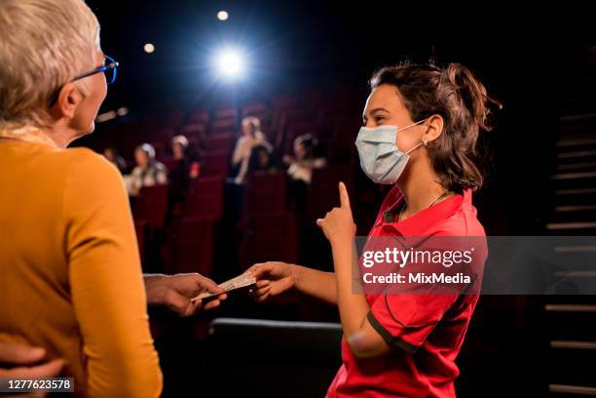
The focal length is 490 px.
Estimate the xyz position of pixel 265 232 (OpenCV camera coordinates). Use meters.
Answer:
(-0.25, 0.26, 3.79)

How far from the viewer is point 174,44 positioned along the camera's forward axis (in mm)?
6676

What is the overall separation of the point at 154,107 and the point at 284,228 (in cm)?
572

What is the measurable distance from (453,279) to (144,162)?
473cm

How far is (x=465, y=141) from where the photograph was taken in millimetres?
1157

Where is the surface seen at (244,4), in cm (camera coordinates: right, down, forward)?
(-57, -209, 527)

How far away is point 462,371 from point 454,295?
1.26 meters

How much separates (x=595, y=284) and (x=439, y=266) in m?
2.13

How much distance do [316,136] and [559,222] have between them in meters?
3.19

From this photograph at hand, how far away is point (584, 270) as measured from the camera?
2.63m

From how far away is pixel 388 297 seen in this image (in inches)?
36.3

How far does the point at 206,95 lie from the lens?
8.37m

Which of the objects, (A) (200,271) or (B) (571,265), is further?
(A) (200,271)

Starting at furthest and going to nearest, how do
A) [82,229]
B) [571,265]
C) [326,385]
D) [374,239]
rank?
[571,265], [326,385], [374,239], [82,229]

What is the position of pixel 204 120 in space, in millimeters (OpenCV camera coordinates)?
(-1458, -1216, 7590)

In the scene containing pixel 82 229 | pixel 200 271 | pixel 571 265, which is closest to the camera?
pixel 82 229

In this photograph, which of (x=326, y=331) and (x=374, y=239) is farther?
(x=326, y=331)

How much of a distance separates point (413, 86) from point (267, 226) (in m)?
2.74

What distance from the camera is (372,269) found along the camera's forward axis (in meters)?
1.03

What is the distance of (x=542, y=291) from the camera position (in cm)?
261

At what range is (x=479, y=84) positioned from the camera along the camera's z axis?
1187 mm

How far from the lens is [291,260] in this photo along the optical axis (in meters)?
3.60

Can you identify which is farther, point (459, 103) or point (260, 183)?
point (260, 183)
